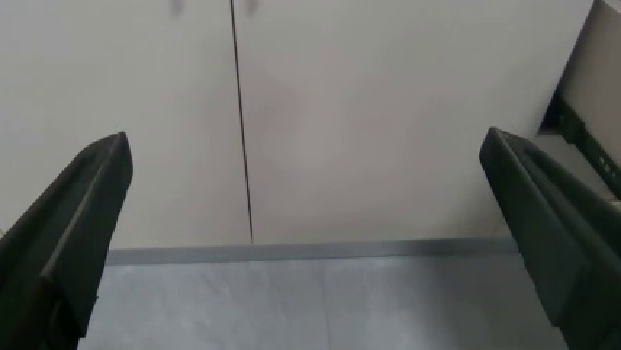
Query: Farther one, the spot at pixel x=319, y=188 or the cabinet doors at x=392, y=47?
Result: spot at pixel x=319, y=188
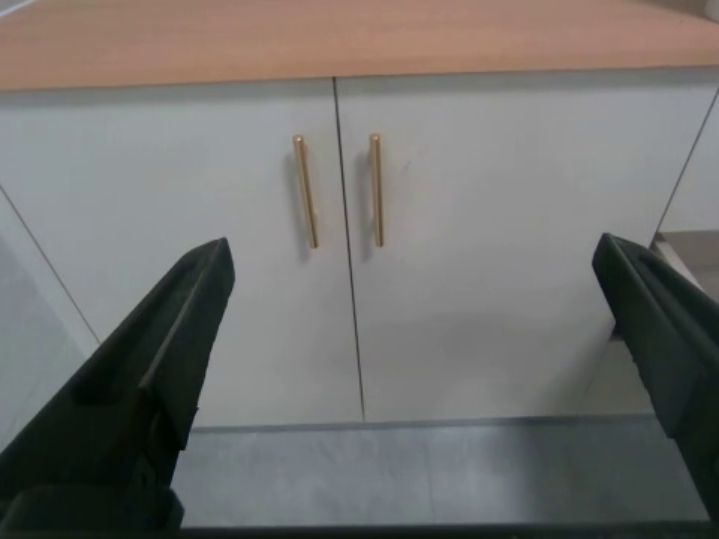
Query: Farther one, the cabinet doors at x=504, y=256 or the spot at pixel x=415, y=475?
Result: spot at pixel x=415, y=475
